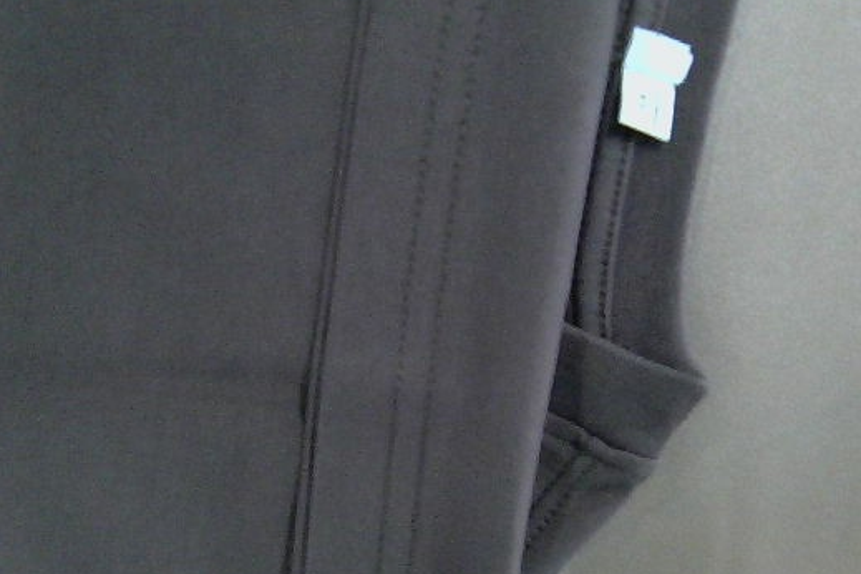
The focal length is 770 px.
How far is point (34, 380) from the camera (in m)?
0.144
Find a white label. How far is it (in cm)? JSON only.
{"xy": [657, 80], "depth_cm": 14.8}
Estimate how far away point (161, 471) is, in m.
0.148
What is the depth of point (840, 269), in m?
0.160
